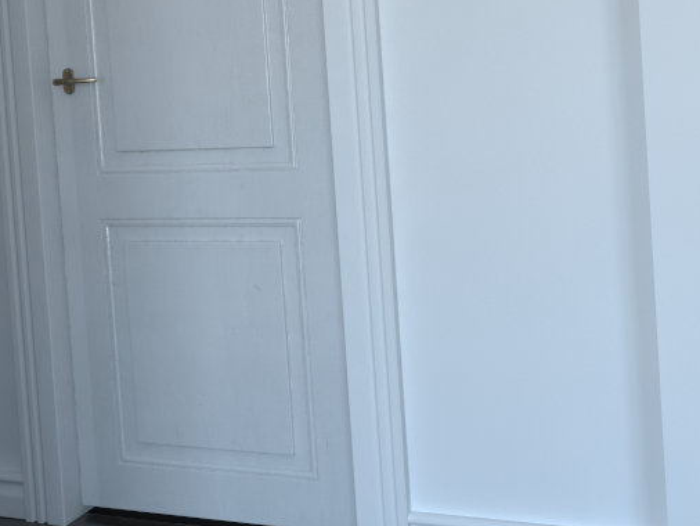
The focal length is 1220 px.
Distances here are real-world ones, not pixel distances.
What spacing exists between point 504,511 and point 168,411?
0.87 metres

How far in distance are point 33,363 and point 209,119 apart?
0.79m

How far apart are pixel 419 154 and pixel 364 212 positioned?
18 centimetres

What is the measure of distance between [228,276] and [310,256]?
0.22m

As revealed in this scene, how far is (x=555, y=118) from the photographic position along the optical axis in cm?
256

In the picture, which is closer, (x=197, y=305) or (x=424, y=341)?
(x=424, y=341)

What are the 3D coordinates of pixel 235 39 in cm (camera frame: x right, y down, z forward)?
(-27, -53, 284)

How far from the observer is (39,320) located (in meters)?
3.10

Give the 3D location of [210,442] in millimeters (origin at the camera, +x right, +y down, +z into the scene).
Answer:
(-344, 435, 3071)

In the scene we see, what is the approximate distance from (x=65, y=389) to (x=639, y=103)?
63.5 inches

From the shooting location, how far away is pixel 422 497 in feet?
9.30

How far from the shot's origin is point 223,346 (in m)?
3.01

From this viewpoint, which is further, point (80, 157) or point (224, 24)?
point (80, 157)

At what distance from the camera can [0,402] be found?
3.22 m

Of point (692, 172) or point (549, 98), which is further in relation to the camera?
point (549, 98)

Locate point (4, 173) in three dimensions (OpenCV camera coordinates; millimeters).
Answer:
(-877, -224, 3055)

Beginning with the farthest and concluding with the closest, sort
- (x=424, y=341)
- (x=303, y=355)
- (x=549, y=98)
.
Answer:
(x=303, y=355) > (x=424, y=341) > (x=549, y=98)

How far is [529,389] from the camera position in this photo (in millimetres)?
2694

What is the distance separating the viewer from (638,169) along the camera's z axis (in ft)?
8.26

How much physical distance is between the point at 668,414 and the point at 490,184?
0.59 meters

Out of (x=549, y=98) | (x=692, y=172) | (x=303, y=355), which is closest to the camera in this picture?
(x=692, y=172)

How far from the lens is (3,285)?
3.15m

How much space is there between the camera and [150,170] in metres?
3.00
